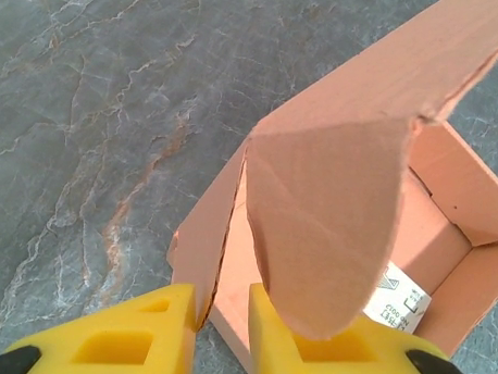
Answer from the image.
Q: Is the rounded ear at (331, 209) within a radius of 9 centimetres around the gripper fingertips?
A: Yes.
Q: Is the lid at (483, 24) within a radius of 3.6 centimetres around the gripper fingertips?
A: No.
